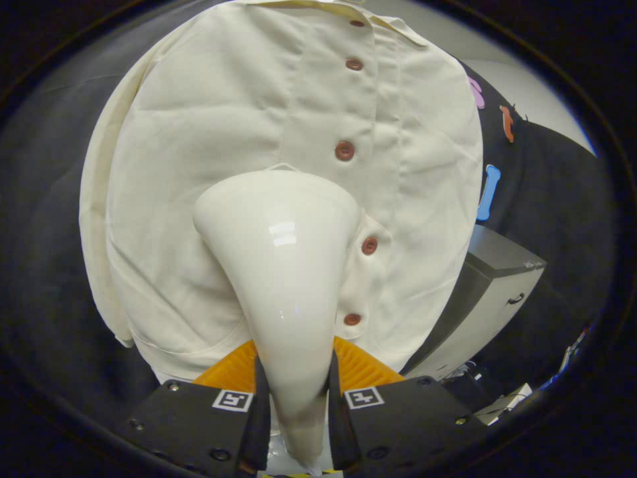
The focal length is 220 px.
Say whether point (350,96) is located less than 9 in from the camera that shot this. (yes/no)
yes

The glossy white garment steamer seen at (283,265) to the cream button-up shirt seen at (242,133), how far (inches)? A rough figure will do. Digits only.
4

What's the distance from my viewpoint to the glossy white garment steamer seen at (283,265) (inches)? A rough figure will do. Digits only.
4

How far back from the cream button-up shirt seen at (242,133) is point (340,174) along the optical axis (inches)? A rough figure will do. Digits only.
1

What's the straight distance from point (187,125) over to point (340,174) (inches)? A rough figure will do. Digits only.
5

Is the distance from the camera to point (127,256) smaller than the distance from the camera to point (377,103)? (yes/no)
yes

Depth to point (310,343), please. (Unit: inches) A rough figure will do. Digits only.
4

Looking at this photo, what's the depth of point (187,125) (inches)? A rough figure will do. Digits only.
4

